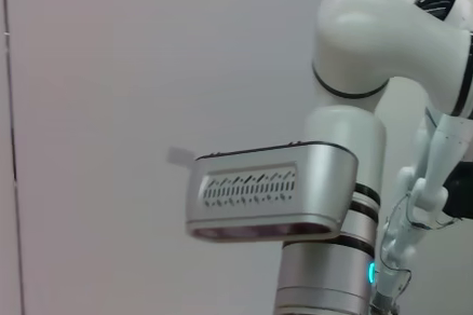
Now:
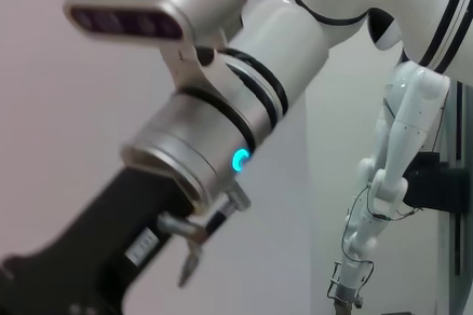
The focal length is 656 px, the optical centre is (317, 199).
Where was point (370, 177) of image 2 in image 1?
[410, 186]
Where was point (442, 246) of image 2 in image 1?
out of view
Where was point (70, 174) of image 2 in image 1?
[125, 176]
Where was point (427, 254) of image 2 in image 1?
[465, 264]
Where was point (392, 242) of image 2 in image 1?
[430, 251]
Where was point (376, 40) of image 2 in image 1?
hidden
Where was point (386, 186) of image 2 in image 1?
[425, 195]
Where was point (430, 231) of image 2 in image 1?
[469, 241]
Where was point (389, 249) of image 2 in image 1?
[427, 259]
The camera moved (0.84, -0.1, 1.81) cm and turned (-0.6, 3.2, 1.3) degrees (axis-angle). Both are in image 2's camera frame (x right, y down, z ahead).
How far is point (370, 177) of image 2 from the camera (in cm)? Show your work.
Same point in image 1: (410, 186)
Lens distortion: small
Corrected for the turn = (410, 186) rotated by (0.6, -3.2, -1.3) degrees = (373, 178)
Shift in x = 373 - 370 = 3 px, too small to triangulate
Depth by eye ≈ 208.5 cm
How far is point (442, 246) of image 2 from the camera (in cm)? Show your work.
Same point in image 1: out of view, so can't triangulate
Depth by eye ≈ 215.9 cm
